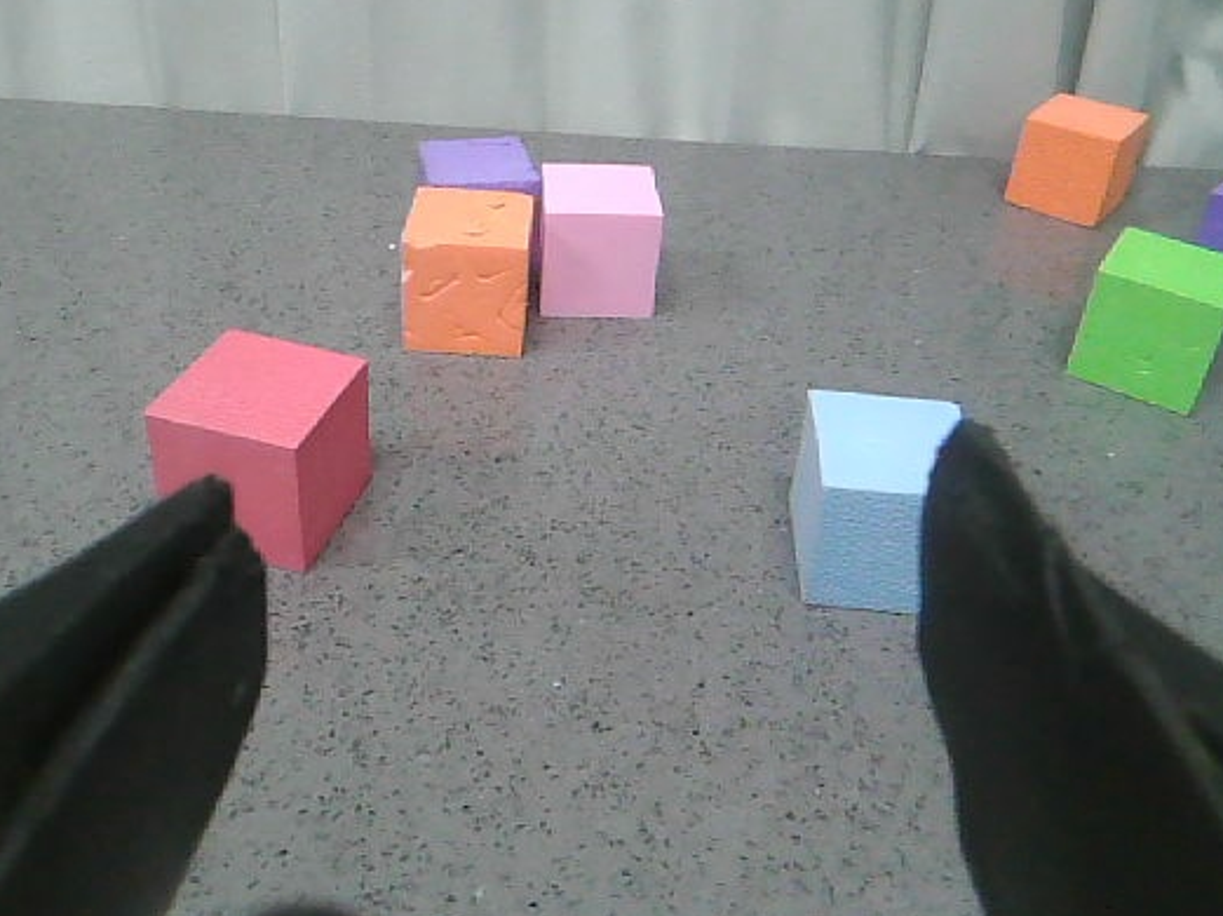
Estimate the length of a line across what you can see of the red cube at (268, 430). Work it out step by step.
Real size: about 8.5 cm
Edges: (180, 374), (362, 490)
Size in pixels = sqrt((362 - 180)^2 + (490 - 374)^2) = 216 px
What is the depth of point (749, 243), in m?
0.692
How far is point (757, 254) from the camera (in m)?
0.680
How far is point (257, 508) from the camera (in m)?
0.424
